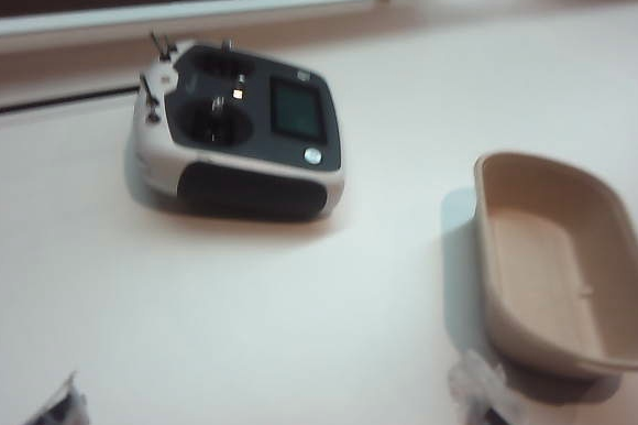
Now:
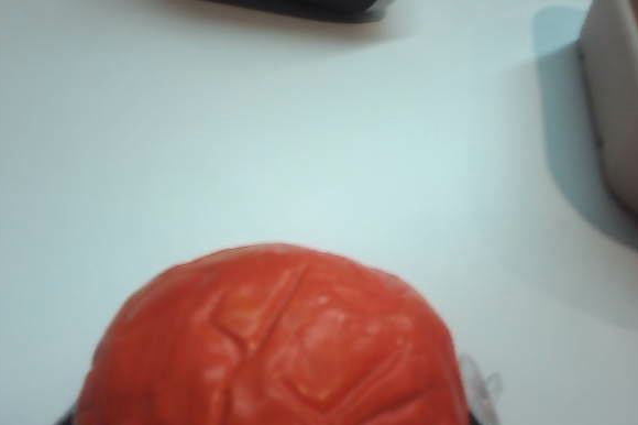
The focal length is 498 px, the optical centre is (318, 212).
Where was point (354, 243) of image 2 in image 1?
[303, 398]
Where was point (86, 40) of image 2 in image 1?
[128, 260]
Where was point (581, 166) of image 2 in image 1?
[467, 323]
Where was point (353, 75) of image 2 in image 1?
[307, 265]
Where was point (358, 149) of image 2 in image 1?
[308, 325]
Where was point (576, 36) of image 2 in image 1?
[472, 216]
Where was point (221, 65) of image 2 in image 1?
[217, 269]
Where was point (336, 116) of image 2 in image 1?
[294, 300]
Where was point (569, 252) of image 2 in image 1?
[452, 393]
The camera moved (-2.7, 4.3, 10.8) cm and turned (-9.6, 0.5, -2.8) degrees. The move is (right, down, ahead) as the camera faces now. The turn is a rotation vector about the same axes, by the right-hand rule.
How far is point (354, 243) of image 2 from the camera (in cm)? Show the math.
In image 1: (303, 398)
Lens distortion: small
Without the rotation = (303, 398) rotated by (9.6, -0.5, 2.8) degrees = (293, 307)
Shift in y = 307 - 243 = 64 px
Pixels from centre = 307 - 212 = 95 px
Depth = (focal length × move down - pixels from centre × move ahead) / shift = (498 × 4.3 - 95 × 10.8) / 64 = (2141.4 - 1026) / 64 = 1115.4 / 64 = 17.4 cm
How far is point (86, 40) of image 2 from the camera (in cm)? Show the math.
In image 1: (128, 260)
Lens distortion: small
Without the rotation = (128, 260) rotated by (9.6, -0.5, 2.8) degrees = (123, 167)
Shift in y = 167 - 40 = 127 px
Pixels from centre = 167 - 212 = -45 px
Depth = (focal length × move down - pixels from centre × move ahead) / shift = (498 × 4.3 - (-45) × 10.8) / 127 = (2141.4 - (-486)) / 127 = 2627.4 / 127 = 20.7 cm
